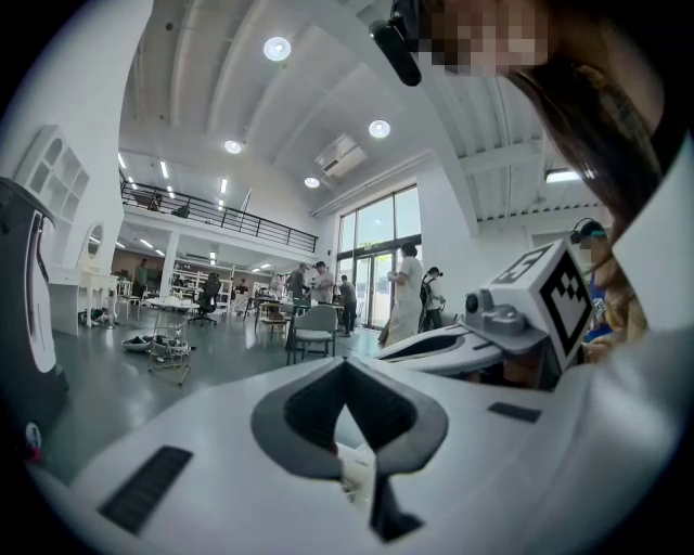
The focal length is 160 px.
(1) What's the z-distance of the spot at pixel x=319, y=170 from the camera in metres?
Solution: approx. 5.65m
(2) The spot at pixel x=376, y=181 or the spot at pixel x=415, y=178, which one's closer?
Solution: the spot at pixel x=415, y=178
(3) By what amount is the spot at pixel x=294, y=252 deeper than the spot at pixel x=236, y=343 in metres?
Solution: approx. 3.85m
